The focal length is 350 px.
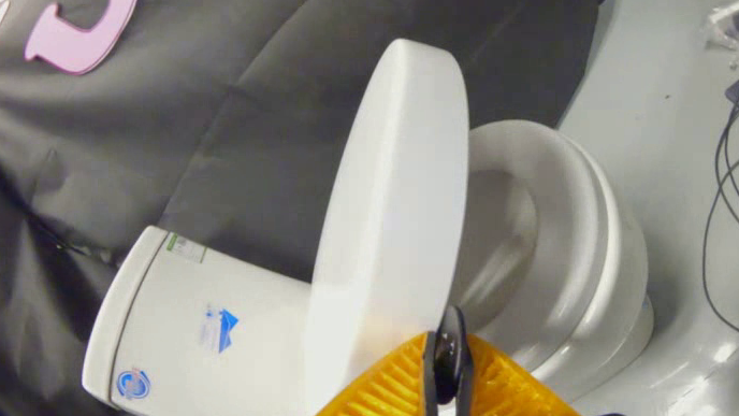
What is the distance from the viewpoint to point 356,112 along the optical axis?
66.9cm

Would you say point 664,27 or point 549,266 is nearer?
point 549,266

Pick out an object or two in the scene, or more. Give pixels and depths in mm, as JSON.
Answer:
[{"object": "smooth oval seat", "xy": [575, 230], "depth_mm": 207}]

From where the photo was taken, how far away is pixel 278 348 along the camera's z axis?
1.449 feet

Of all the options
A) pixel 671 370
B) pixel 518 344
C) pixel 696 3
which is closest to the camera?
pixel 518 344

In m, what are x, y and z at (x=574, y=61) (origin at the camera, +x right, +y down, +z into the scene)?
(0.500, -0.433, 0.710)

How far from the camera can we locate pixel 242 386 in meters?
0.363

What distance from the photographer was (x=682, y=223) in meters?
0.437

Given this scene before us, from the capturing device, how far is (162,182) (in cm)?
64.6

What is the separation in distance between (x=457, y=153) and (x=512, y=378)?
0.100 metres

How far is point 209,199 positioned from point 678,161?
943mm

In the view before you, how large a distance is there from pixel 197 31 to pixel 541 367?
2.491 feet

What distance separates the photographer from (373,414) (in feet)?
0.285

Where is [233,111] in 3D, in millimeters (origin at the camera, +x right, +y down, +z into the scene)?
(-269, -206, 622)

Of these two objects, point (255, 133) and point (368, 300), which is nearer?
point (368, 300)

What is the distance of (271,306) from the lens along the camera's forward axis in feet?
1.622

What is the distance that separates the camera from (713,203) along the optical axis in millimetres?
392

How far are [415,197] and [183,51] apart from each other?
0.659 meters
